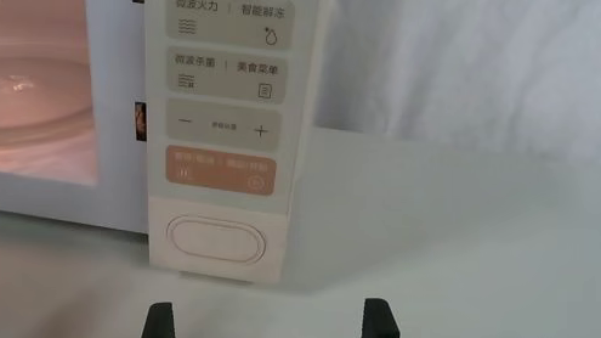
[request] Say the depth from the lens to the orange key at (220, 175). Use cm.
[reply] It's about 25.6cm away.
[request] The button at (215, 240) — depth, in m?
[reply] It's roughly 0.278m from the lens.
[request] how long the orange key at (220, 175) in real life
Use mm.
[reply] Looks like 58mm.
